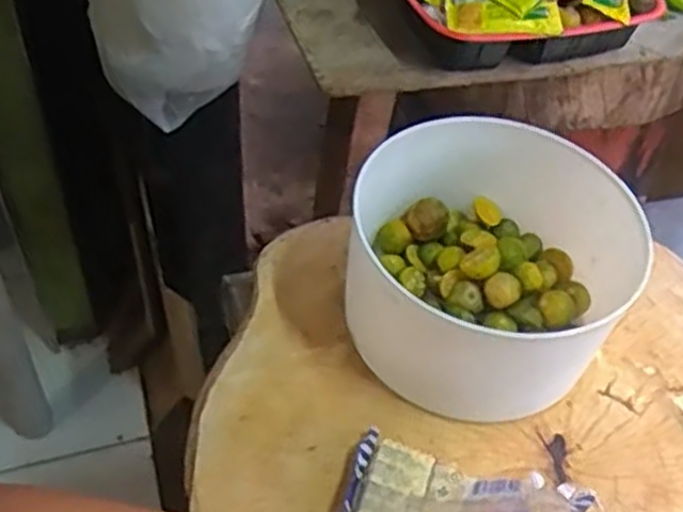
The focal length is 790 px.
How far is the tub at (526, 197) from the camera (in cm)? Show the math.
Edge pixels: (346, 269), (652, 269)
Real size ≈ 18.5 cm
Apparent size = 652 − 346 = 306 px
Distance from the camera = focal length × real size / apparent size = 790 × 18.5 / 306 = 47.8 cm
